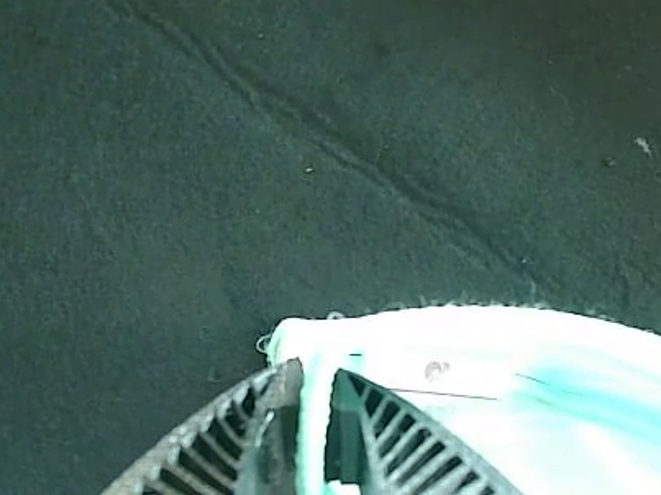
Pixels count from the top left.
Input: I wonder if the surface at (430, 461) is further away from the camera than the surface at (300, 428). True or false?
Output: False
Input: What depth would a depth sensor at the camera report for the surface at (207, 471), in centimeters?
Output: It's about 10.9cm away.
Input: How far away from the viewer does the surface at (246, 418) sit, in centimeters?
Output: Somewhere near 12.5cm.
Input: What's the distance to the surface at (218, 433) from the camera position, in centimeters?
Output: Close to 11.9cm.
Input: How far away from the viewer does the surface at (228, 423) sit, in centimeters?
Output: Maybe 12.2cm.
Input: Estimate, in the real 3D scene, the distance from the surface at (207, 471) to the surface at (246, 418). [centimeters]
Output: About 1.6cm apart.
